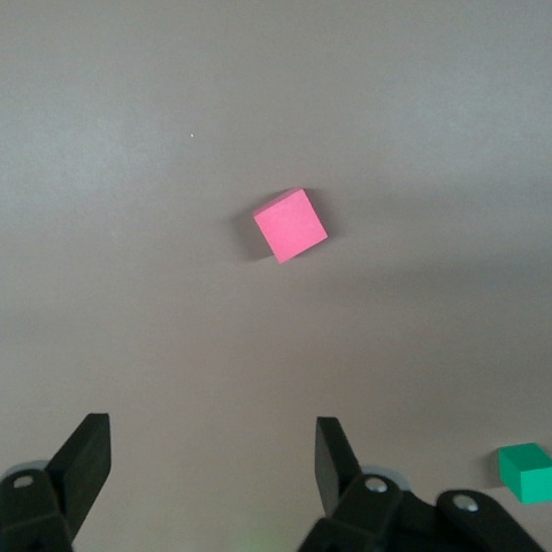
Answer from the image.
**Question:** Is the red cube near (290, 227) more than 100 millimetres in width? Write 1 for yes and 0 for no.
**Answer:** 0

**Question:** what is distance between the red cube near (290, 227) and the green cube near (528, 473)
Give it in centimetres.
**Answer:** Straight line: 43.7 centimetres.

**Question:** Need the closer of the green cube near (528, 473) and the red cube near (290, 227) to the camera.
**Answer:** The red cube, I think.

